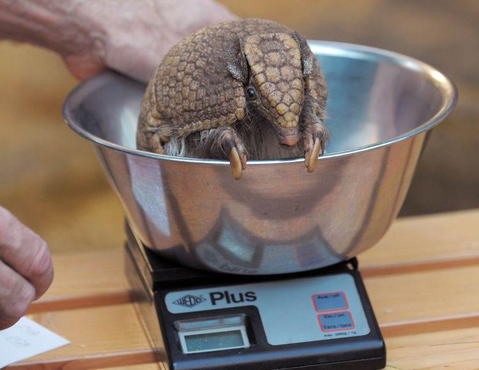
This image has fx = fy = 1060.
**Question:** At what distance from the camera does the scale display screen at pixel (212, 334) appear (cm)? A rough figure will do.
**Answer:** 67 centimeters

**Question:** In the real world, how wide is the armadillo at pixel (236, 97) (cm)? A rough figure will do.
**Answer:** 11 centimeters

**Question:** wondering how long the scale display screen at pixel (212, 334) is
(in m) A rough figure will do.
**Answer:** 0.04 meters

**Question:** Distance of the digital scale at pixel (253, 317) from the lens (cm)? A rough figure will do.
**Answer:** 68 centimeters

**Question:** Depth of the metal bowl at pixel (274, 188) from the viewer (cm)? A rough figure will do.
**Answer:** 63 centimeters

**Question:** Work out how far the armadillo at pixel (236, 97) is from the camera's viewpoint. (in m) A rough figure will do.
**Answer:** 0.64 meters

